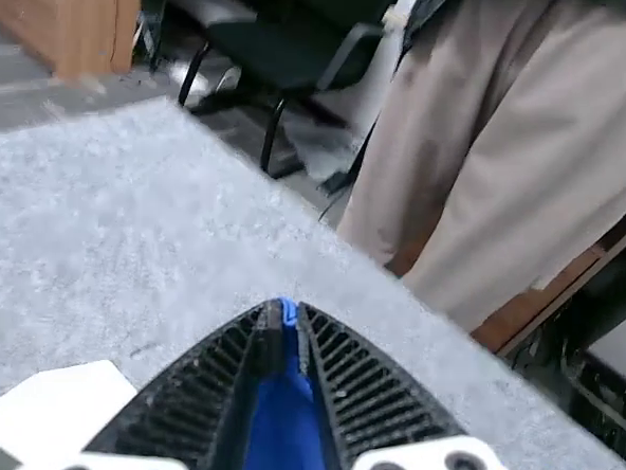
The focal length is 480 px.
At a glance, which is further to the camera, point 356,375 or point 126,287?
point 126,287

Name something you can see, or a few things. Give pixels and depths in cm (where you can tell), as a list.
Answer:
- grey floor [28,93]: 158.6 cm
- wooden panel [81,24]: 164.4 cm
- black office chair [286,39]

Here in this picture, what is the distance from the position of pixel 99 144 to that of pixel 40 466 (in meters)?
0.47

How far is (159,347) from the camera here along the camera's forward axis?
33.0cm

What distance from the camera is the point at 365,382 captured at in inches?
3.82

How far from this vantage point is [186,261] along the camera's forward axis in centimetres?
39.7

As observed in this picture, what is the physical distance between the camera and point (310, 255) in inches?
17.54

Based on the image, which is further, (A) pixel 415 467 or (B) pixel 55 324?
(B) pixel 55 324

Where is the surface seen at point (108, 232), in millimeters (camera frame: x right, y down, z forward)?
(-171, -2, 400)

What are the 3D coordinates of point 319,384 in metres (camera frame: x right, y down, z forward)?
(0.001, 0.031, 0.100)

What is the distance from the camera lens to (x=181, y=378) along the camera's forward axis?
3.80 inches

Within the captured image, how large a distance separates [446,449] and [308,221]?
408 mm

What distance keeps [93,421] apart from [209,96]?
170.3 centimetres

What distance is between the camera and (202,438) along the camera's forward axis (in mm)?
84

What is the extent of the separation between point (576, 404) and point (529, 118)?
1.03m

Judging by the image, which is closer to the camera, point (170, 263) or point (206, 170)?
point (170, 263)

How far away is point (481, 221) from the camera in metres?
0.62

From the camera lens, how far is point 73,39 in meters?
1.65
